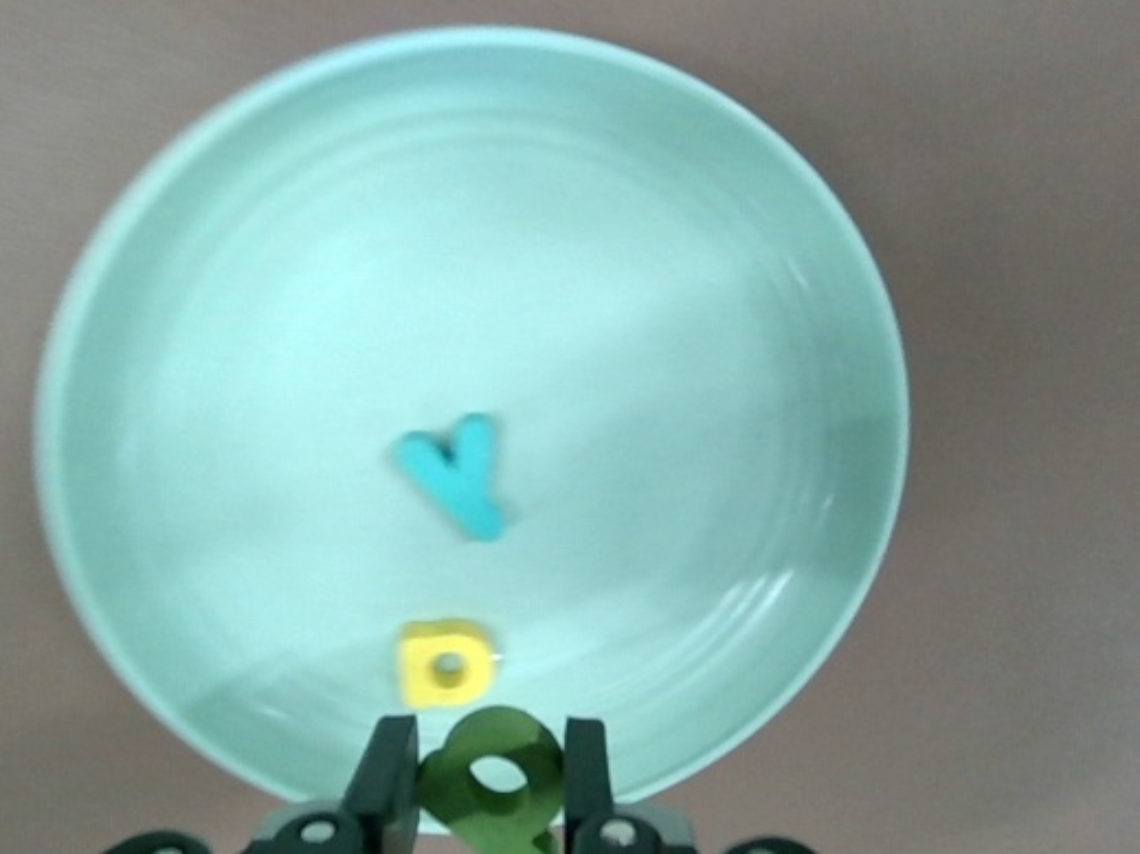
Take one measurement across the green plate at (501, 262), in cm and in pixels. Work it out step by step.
Actual size: about 19.5 cm
Opposite edges: (36, 417), (908, 411)
Size in the image = sqrt((908 - 36)^2 + (417 - 411)^2) = 872 px
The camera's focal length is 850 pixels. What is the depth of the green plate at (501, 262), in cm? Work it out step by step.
Depth = focal length * actual size / size in the image = 850 * 19.5 / 872 = 19.0 cm
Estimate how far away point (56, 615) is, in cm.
22.5
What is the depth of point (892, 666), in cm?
26.7
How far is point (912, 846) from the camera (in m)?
0.297
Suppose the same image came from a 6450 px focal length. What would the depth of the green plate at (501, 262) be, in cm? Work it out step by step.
Depth = focal length * actual size / size in the image = 6450 * 19.5 / 872 = 144.2 cm
